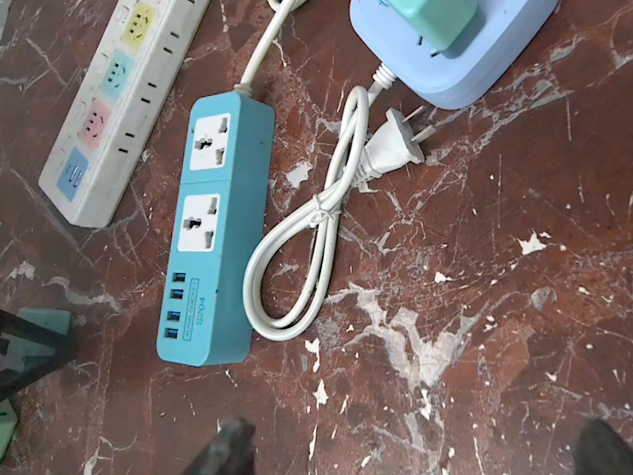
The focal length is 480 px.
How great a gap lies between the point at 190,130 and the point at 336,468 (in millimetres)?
219

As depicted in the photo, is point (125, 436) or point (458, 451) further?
point (125, 436)

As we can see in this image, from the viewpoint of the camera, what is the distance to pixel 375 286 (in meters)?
0.274

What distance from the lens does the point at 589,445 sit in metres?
0.086

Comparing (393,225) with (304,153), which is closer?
(393,225)

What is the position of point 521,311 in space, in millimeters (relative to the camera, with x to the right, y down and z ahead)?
(97, 33, 219)

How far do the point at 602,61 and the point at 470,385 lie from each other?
0.521 feet

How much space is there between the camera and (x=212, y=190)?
1.064ft

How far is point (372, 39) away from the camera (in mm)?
256

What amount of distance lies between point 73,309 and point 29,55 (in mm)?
323

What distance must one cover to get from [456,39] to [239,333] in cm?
20.7

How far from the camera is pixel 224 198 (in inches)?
12.44

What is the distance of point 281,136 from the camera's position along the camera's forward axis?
336 mm

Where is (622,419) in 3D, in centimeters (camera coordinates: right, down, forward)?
(12.6, 7.0, 18.9)

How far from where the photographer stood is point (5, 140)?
24.26 inches

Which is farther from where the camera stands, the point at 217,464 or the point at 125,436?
the point at 125,436

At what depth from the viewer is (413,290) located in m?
0.258

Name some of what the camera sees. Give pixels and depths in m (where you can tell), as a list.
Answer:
- blue power strip (216, 222): 0.318 m
- coiled white cord (306, 210)
- round blue socket (512, 31): 0.210 m
